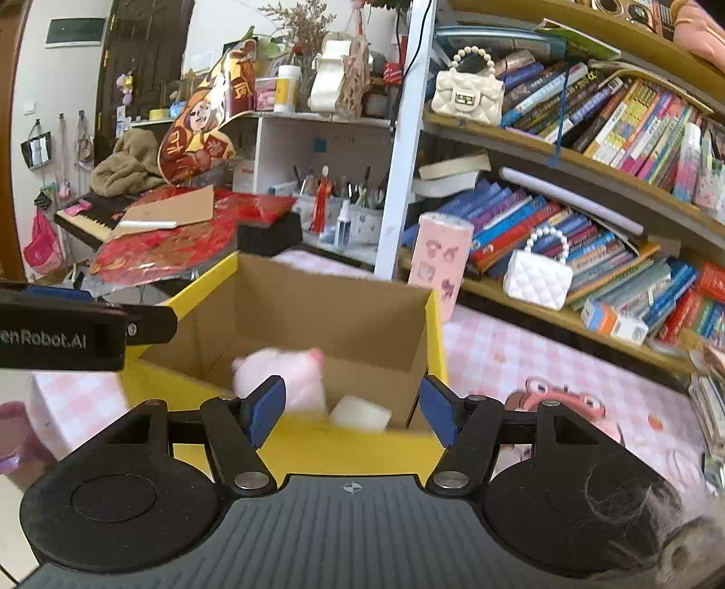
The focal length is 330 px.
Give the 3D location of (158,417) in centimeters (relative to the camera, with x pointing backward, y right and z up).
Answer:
(-7.3, -4.9, -3.0)

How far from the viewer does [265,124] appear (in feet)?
2.489

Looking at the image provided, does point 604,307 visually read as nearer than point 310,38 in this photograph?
Yes

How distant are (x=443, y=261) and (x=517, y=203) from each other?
23.6 cm

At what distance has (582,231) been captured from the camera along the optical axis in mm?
515

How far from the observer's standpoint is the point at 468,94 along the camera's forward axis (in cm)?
46.6

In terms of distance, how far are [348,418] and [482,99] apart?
52.2cm

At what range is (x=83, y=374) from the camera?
0.302 meters

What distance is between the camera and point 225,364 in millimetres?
375

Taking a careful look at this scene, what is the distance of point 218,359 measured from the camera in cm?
37.7

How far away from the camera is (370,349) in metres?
0.402

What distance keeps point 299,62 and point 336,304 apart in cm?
81.5

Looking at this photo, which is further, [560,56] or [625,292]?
[625,292]

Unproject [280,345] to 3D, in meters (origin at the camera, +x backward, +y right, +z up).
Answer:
(-0.424, -0.089, -0.057)

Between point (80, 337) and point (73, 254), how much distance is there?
2.584 meters

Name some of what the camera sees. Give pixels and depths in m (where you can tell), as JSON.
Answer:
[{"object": "pink toy", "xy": [278, 381]}, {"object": "checked tablecloth", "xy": [490, 345], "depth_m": 0.494}]

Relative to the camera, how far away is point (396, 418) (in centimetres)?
34.0

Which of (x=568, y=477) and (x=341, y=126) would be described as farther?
(x=341, y=126)
